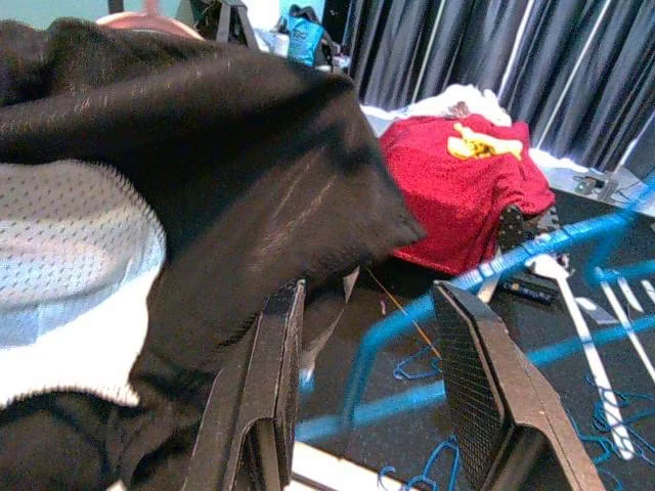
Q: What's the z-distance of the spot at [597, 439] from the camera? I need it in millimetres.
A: 958
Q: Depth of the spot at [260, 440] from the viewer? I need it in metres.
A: 0.07
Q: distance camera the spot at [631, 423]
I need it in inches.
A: 40
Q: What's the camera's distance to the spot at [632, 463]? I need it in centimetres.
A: 92
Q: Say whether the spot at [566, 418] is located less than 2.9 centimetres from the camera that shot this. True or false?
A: False
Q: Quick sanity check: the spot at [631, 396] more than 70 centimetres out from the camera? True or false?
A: True
